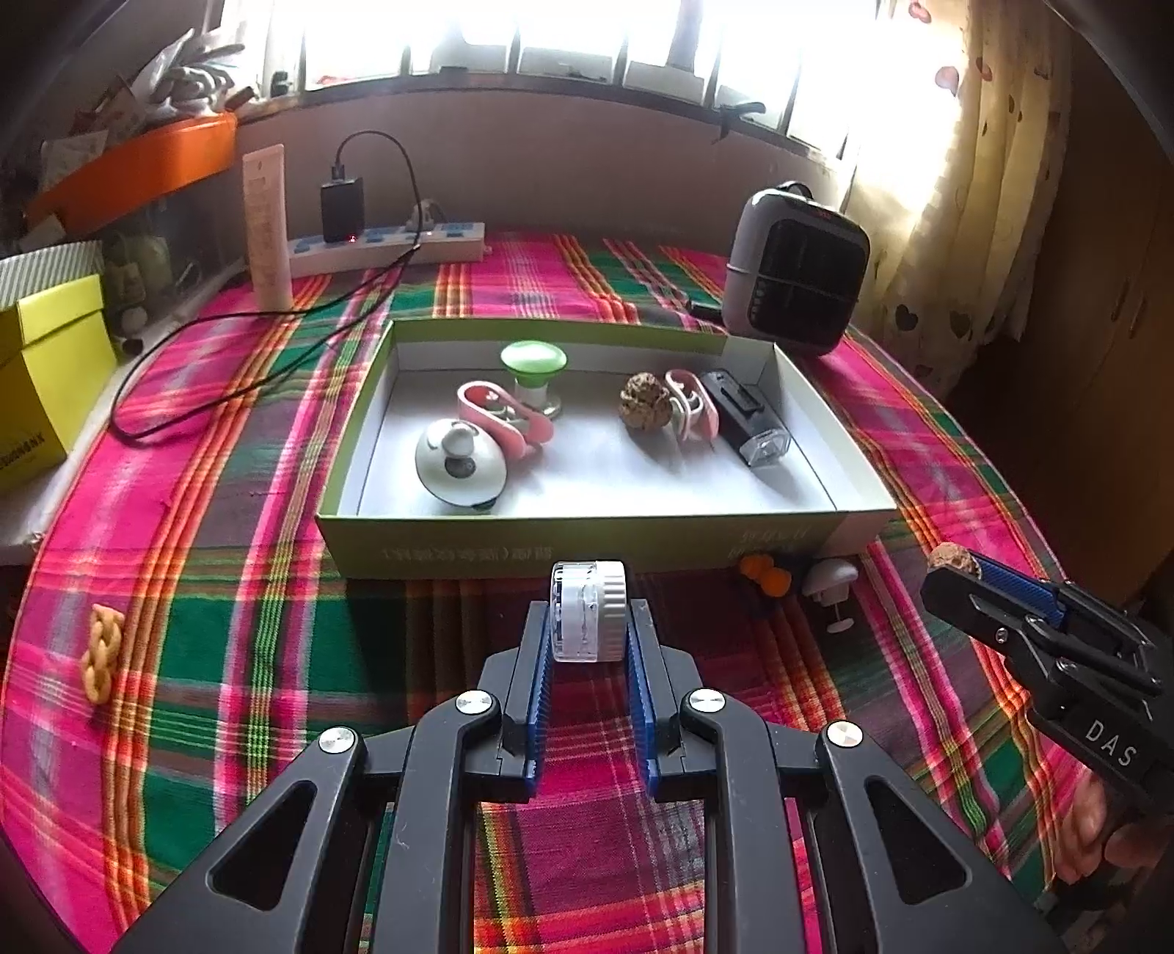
If a banner gradually covered the image from the top down, which of the power strip or the walnut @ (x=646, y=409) would be hidden first?
(A) the walnut (B) the power strip

B

Would the walnut take up more of the picture if it were relocated to the power strip's position?
(A) yes (B) no

B

Going left to right through the image, is the walnut the first of the walnut and the power strip you would count?
(A) no (B) yes

A

Suppose I mirror this picture across its vertical axis. Would the plaid cloth @ (x=250, y=650) then appear on the right or left?
(A) left (B) right

B

